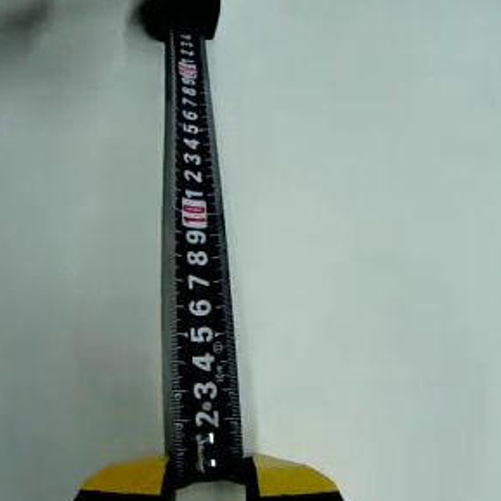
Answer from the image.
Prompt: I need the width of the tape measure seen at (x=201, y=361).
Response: 0.023 meters

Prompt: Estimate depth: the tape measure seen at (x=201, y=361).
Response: 0.123 meters

